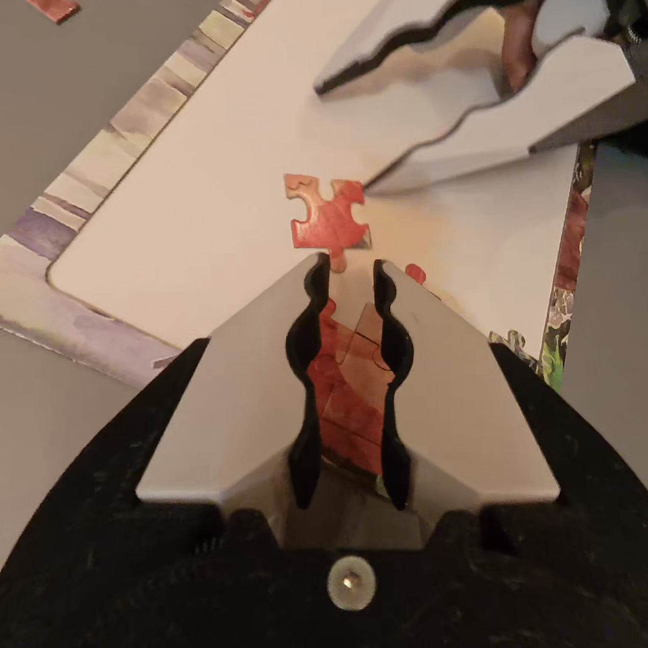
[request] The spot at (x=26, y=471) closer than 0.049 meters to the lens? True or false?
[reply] false
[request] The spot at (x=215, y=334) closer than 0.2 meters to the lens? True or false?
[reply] true
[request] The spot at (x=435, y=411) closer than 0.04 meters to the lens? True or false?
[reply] false
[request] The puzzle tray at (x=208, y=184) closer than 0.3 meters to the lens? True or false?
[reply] true
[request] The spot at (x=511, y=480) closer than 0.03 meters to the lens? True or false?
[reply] false
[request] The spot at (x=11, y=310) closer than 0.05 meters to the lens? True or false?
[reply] false
